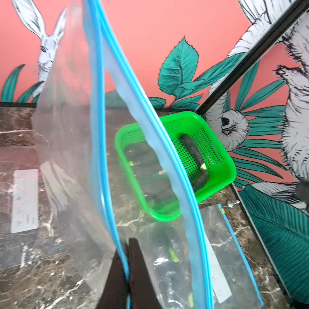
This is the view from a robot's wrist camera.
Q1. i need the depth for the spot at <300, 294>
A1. 63.2 cm

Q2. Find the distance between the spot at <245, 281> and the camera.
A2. 54.6 cm

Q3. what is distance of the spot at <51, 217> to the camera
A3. 38.5 cm

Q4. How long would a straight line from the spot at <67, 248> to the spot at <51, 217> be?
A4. 7.7 cm

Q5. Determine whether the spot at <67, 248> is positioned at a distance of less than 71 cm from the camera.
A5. yes

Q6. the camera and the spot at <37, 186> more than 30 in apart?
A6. no

